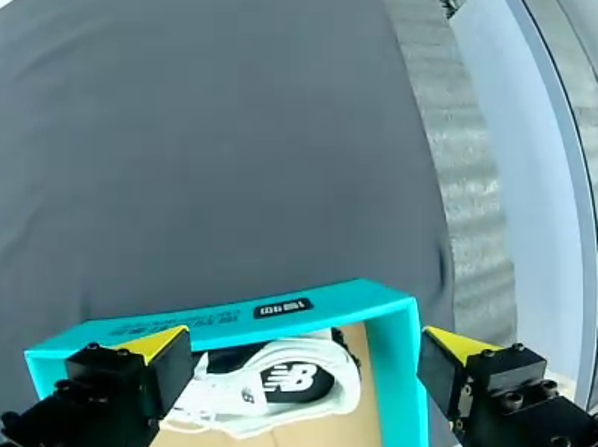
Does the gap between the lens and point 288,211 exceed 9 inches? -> yep
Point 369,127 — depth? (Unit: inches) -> ~15.6 inches
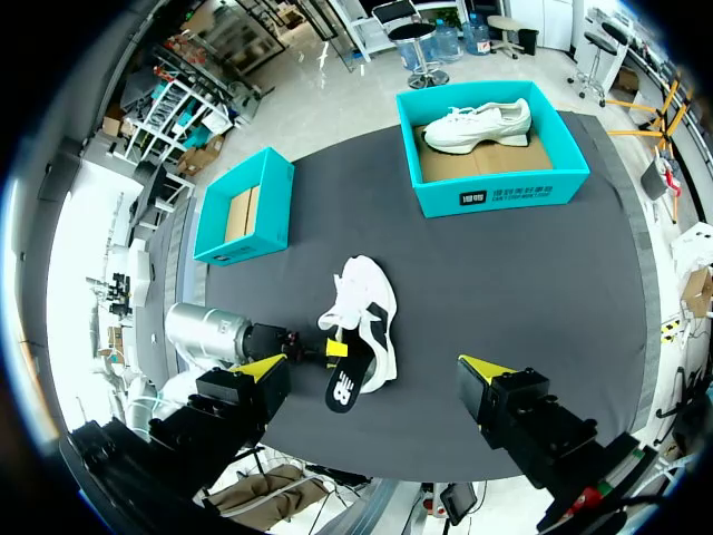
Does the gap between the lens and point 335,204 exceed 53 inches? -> nope
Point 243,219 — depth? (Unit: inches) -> ~29.7 inches
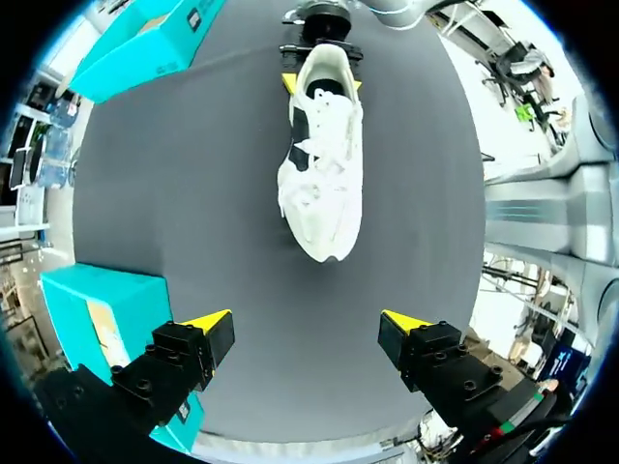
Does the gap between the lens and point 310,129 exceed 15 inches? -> nope
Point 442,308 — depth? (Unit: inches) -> ~13.6 inches
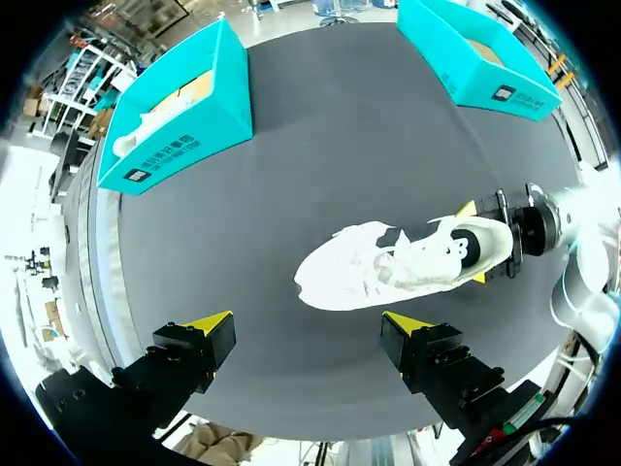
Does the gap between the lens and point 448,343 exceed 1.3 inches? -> yep
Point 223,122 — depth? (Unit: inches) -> ~10.3 inches
